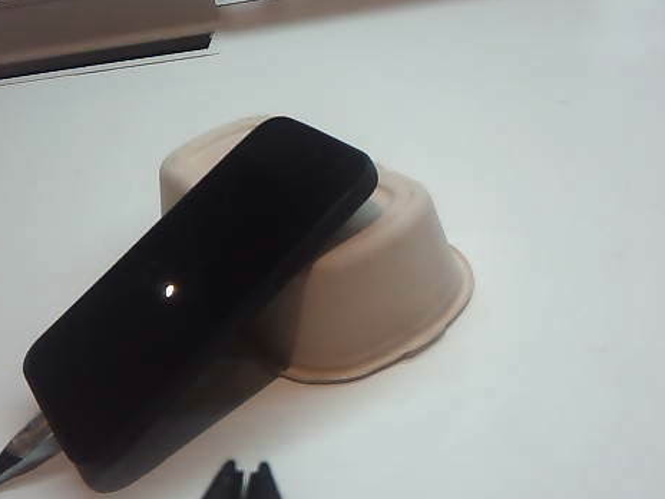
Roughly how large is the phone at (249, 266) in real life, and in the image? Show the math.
Actual span ≈ 16.3 cm
Edge pixels: (63, 448), (365, 154)
Span in pixels = √((365 − 63)² + (448 − 154)²) = 421 px
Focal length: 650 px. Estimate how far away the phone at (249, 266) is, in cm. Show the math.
Distance from the camera = focal length × actual span / span in pixels = 650 × 16.3 / 421 = 25.2 cm
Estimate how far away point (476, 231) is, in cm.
34.0
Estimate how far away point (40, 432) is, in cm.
25.9
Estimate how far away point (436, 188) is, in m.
0.378
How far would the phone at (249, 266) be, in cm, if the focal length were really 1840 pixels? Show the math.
Distance from the camera = focal length × actual span / span in pixels = 1840 × 16.3 / 421 = 71.2 cm
